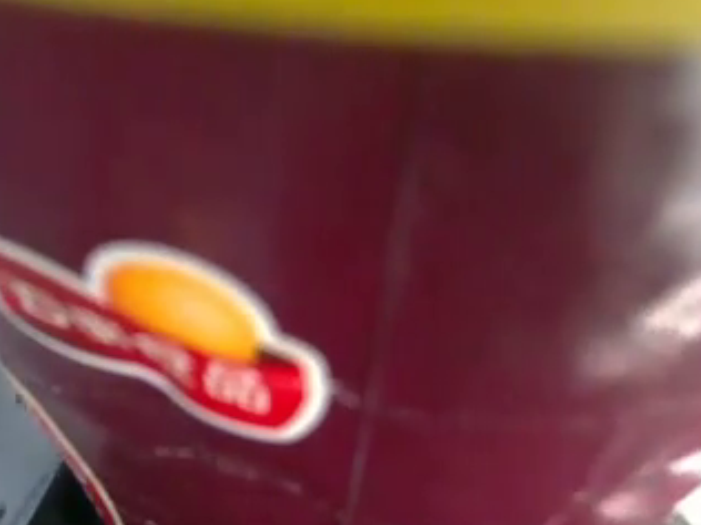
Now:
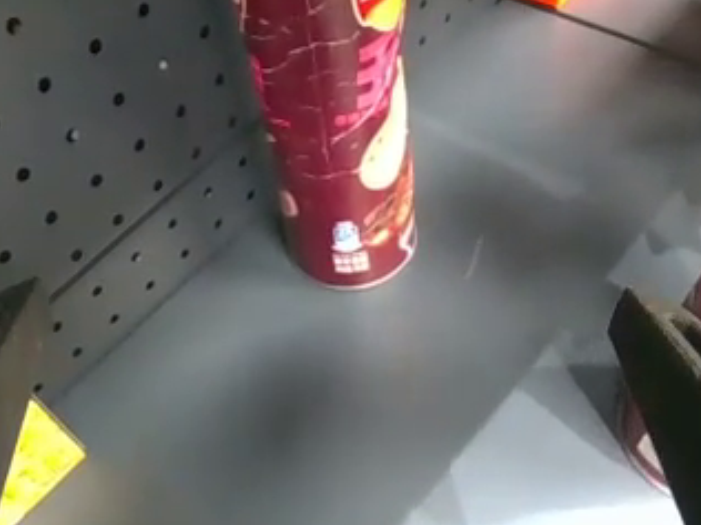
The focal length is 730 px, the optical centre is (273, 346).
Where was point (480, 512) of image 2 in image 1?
out of view
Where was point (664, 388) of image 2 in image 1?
on the gripper
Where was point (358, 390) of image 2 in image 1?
out of view
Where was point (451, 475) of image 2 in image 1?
out of view
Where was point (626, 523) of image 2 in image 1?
out of view
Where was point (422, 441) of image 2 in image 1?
out of view
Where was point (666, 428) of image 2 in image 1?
on the gripper
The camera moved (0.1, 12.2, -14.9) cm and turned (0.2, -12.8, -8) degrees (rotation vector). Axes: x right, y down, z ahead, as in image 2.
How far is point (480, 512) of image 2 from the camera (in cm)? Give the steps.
In image 1: out of view, so can't triangulate
Depth ≈ 29.4 cm
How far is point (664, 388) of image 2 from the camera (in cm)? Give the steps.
In image 1: it moves with the camera, so can't triangulate
Depth ≈ 10.6 cm
